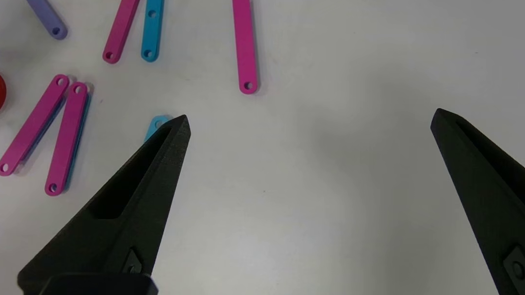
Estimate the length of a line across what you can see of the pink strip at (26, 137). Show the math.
Real span ≈ 12.9 cm
Endpoints: (2, 176), (66, 76)
Span in pixels = √((66 − 2)² + (176 − 76)²) = 119 px
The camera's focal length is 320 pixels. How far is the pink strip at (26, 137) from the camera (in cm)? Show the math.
Distance = focal length × real span / span in pixels = 320 × 12.9 / 119 = 34.7 cm
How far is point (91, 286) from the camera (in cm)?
6.1
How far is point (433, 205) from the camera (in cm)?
32.1
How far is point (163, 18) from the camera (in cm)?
38.3
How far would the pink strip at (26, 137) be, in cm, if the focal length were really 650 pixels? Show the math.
Distance = focal length × real span / span in pixels = 650 × 12.9 / 119 = 70.5 cm
